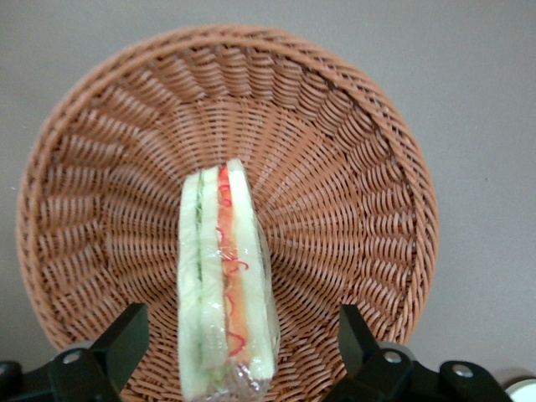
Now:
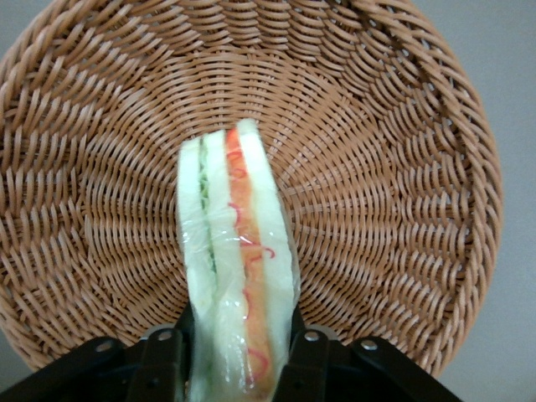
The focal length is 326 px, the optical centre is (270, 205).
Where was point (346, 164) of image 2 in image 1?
[320, 190]
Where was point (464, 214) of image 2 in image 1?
[410, 231]
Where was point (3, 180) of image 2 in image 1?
[46, 206]
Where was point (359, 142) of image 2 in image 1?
[331, 173]
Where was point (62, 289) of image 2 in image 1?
[88, 294]
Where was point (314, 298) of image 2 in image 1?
[296, 299]
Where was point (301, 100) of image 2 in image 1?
[283, 140]
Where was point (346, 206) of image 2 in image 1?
[321, 224]
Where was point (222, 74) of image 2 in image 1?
[220, 119]
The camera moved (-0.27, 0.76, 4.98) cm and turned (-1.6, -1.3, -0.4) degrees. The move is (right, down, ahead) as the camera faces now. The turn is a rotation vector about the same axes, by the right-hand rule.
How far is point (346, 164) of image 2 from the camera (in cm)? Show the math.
Same point in image 1: (320, 190)
Lens distortion: small
Corrected for the turn = (320, 190) rotated by (1.6, 1.3, 0.4) degrees = (328, 181)
Shift in x = 328 − 346 = -18 px
Pixels from centre = 328 − 270 = 58 px
Depth = (focal length × move right − pixels from centre × move ahead) / shift = (326 × (-0.27) − 58 × 4.98) / (-18) = (-88.02 − 288.84) / (-18) = -376.86 / (-18) = 20.9 cm
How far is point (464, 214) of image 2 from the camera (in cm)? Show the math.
Same point in image 1: (410, 231)
Lens distortion: small
Corrected for the turn = (410, 231) rotated by (1.6, 1.3, 0.4) degrees = (418, 223)
Shift in x = 418 − 464 = -46 px
Pixels from centre = 418 − 270 = 148 px
Depth = (focal length × move right − pixels from centre × move ahead) / shift = (326 × (-0.27) − 148 × 4.98) / (-46) = (-88.02 − 737.04) / (-46) = -825.06 / (-46) = 17.9 cm
